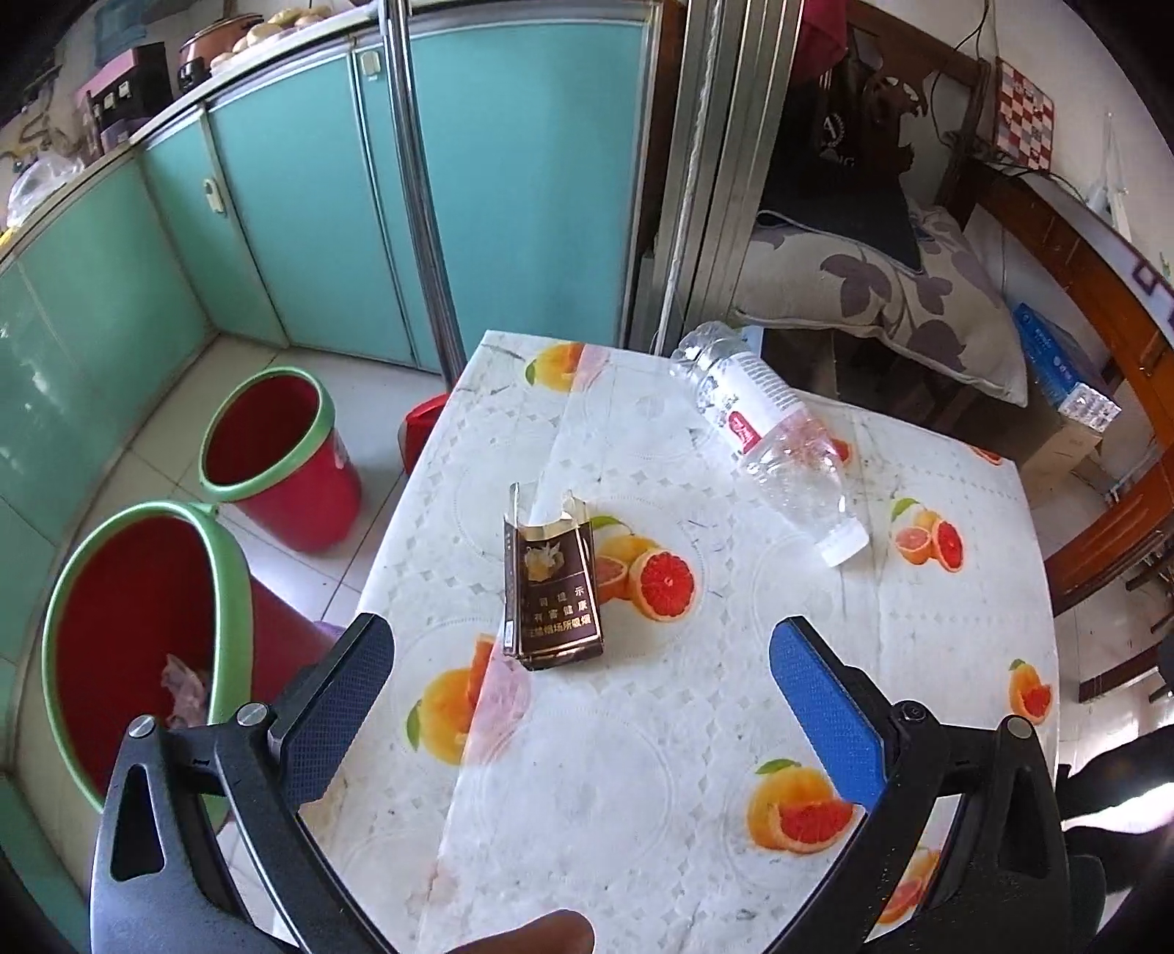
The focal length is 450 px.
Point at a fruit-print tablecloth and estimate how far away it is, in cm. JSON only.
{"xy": [660, 734], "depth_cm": 19.7}
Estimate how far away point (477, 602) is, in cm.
23.3
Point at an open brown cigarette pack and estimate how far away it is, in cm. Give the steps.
Location: (551, 579)
Opposite edges: (504, 577), (596, 577)
Apparent span = 596 - 504 = 92 px
True span ≈ 4.6 cm
Distance = focal length × true span / apparent span = 450 × 4.6 / 92 = 22.5 cm
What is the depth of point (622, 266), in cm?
58.0
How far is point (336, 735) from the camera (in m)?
0.073
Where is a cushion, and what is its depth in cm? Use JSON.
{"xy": [888, 293], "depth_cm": 42.8}
